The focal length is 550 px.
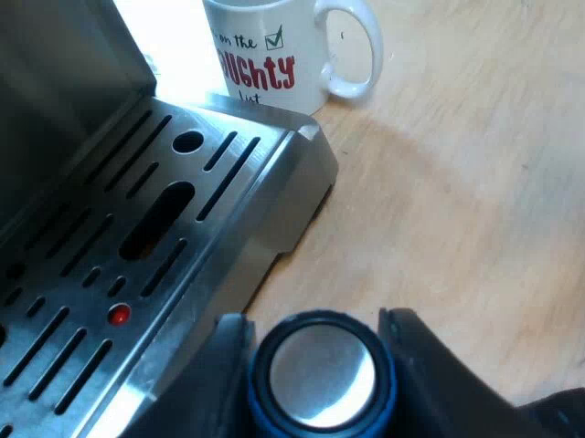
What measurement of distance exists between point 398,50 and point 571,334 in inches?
10.50

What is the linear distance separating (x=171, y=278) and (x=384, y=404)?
0.190 meters

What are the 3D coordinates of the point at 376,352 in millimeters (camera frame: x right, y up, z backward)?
(14, -22, -100)

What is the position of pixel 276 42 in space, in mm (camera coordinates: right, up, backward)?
(-15, 123, -359)

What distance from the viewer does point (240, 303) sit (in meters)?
0.285

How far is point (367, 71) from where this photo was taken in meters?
0.440

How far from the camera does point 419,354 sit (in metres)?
0.094

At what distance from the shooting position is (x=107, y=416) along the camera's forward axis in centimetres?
23.1

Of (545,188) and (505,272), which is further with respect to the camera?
(545,188)

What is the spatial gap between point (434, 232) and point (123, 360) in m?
0.191

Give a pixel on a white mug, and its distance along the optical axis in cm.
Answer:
(274, 55), 36.7 cm

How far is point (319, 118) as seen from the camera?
16.27 inches

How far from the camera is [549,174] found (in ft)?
1.149

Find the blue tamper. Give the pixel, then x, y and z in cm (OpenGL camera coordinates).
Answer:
(322,374), at (0.4, -2.5, -9.7)

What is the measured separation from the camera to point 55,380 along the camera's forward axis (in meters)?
0.243

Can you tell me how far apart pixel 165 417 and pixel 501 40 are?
44.1 cm

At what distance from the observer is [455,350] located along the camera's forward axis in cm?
28.7

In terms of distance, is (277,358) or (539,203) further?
(539,203)
